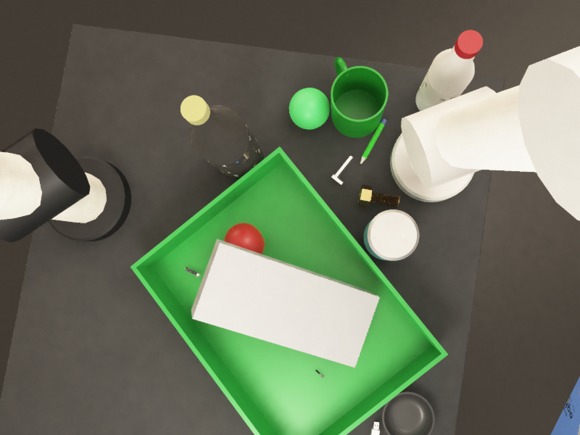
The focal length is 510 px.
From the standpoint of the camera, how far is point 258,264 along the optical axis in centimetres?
73.8

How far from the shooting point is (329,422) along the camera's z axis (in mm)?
826

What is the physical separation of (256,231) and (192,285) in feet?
0.503

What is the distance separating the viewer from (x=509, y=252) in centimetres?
150.0

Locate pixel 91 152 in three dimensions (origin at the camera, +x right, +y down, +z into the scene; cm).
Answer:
(-34.9, -11.4, 89.9)

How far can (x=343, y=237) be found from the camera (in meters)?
0.846

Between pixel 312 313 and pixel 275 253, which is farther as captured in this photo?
pixel 275 253

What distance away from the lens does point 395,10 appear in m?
1.584

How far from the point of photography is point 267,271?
741 mm

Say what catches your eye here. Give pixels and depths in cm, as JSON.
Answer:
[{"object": "bottle", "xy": [221, 137], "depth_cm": 64.9}, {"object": "mug", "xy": [357, 99], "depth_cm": 86.0}, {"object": "bowl", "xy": [408, 415], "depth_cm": 81.5}, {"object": "hex key", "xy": [341, 170], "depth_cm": 84.9}]

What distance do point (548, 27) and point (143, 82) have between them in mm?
1262

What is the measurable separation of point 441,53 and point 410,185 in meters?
0.206

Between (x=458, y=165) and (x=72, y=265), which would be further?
(x=72, y=265)

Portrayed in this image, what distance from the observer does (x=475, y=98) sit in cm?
63.4

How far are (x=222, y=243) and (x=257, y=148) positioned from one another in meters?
0.169

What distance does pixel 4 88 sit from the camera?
1.679m

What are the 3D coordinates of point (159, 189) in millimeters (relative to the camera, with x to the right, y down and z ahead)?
(-225, -48, 883)

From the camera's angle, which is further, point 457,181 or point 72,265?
point 72,265
